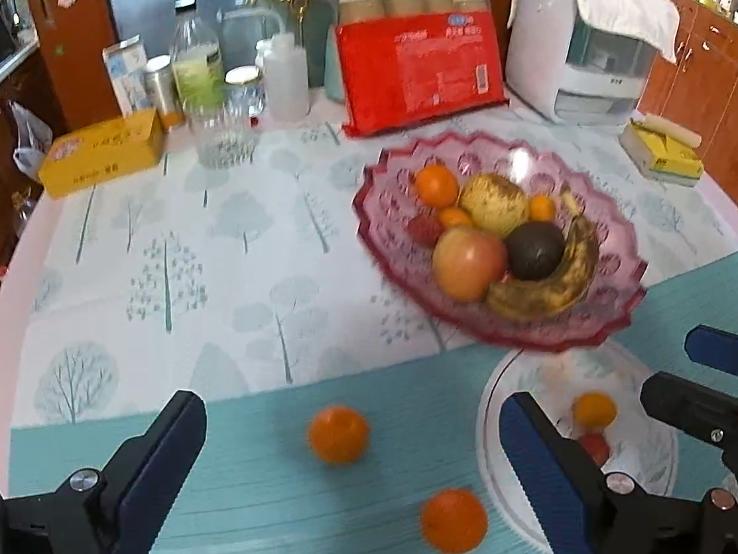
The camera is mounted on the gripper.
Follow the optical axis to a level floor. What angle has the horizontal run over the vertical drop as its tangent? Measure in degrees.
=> 40
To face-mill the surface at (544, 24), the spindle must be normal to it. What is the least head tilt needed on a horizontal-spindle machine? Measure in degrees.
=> 2
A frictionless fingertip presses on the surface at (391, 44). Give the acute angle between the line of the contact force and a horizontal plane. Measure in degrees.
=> 21
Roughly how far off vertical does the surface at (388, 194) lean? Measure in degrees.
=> 46
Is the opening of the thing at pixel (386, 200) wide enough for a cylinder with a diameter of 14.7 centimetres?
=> Yes.
